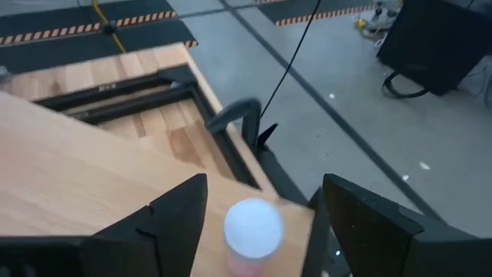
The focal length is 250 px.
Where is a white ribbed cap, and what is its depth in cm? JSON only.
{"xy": [254, 224], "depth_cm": 11.0}
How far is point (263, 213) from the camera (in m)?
0.112
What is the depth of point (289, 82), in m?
1.809
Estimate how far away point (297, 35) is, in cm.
223.0
